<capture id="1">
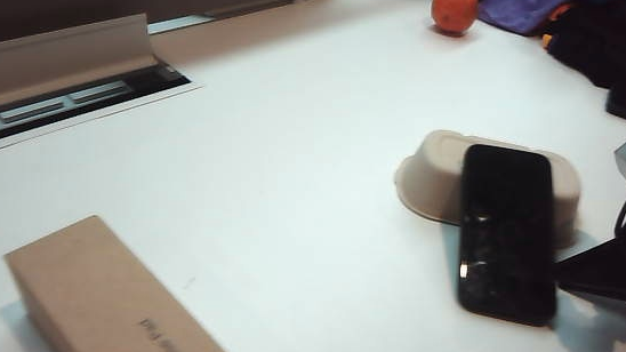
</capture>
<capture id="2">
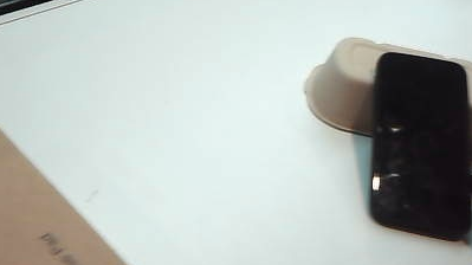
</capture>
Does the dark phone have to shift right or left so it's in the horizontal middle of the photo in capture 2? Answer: left
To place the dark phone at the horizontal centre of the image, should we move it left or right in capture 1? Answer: left
